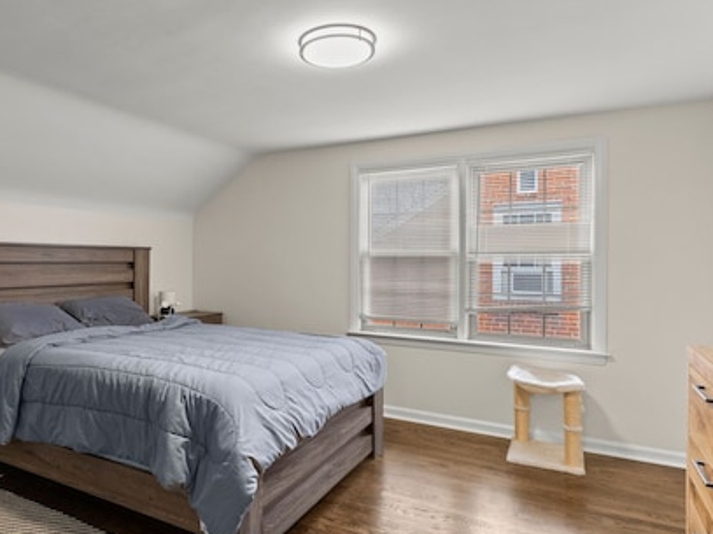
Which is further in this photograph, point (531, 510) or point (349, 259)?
point (349, 259)

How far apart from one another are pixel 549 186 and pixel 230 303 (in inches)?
113

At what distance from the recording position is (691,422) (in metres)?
2.38

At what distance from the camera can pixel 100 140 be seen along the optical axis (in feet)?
12.2

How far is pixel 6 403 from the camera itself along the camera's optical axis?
9.27 ft

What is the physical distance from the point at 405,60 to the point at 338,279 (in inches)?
86.0

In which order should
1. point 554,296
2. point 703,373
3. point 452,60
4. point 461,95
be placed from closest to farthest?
point 703,373, point 452,60, point 461,95, point 554,296

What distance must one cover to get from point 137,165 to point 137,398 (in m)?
2.26

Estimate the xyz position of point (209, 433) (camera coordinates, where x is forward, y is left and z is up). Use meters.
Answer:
(2.35, 0.62, -0.69)

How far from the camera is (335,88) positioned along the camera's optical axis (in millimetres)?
3318

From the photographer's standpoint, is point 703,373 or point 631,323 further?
point 631,323

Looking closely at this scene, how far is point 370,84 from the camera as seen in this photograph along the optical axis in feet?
10.7

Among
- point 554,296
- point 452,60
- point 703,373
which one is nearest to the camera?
point 703,373

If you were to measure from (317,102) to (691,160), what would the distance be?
2303 millimetres

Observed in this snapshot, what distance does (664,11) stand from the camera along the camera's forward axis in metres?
2.53

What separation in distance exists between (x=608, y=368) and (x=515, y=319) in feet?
2.16

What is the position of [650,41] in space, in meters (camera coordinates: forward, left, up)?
(2.81, -1.34, 1.04)

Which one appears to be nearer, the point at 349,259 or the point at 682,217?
the point at 682,217

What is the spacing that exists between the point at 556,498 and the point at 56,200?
378 centimetres

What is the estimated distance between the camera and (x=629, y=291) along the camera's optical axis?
3.92 meters

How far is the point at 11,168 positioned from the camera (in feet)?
11.4

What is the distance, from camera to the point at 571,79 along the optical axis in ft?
10.8

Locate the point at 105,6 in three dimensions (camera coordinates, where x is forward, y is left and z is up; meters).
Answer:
(2.21, 1.02, 1.06)
